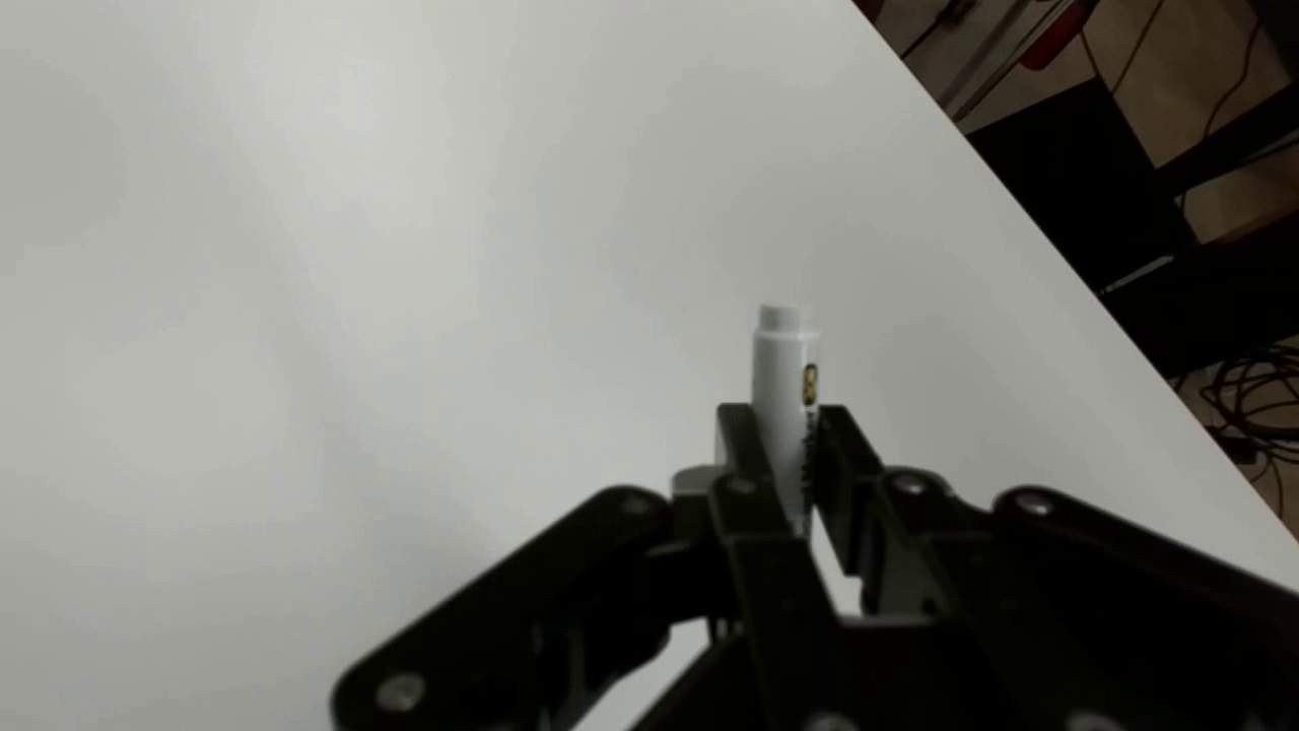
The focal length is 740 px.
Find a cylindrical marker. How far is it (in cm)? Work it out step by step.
Pixel: (787, 338)
Edges: (757, 420), (817, 421)
Size in pixels = √((817 − 757)² + (421 − 420)²) = 60 px
Physical size ≈ 1.3 cm
Distance from the camera = focal length × physical size ÷ size in pixels = 740 × 1.3 ÷ 60 = 16.0 cm
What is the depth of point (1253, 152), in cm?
147.9
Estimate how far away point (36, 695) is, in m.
0.252
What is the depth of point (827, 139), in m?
0.458
